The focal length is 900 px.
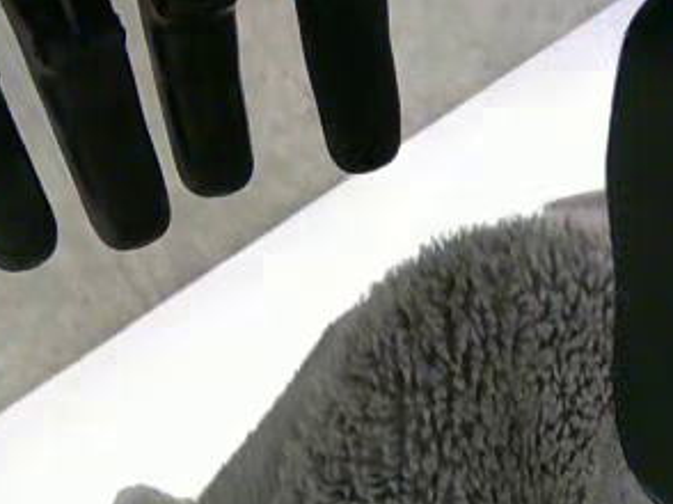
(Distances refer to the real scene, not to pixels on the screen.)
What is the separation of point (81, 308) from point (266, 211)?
0.568 feet

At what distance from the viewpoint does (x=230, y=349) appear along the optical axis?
0.553 metres

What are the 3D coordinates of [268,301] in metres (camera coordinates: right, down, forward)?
(-0.045, 0.033, 0.599)

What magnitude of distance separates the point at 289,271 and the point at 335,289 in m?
0.084

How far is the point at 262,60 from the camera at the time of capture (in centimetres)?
75.6

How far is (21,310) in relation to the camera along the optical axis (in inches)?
25.94

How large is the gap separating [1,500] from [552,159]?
0.394 metres

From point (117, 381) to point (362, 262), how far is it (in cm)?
18.2

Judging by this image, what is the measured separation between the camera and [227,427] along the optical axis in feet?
1.489

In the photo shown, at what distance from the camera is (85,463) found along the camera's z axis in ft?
1.621

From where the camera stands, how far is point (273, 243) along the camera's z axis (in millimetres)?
720

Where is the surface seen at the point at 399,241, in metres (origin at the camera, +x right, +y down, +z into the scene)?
(0.040, -0.006, 0.586)

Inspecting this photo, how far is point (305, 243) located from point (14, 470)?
0.868ft

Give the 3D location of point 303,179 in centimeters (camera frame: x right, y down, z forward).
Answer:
(-2.8, -5.9, 77.7)

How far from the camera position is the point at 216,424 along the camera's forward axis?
461 millimetres

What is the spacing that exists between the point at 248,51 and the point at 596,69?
278 mm

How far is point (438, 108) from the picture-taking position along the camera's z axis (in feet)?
2.787

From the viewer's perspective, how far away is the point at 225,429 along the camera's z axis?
0.452 m
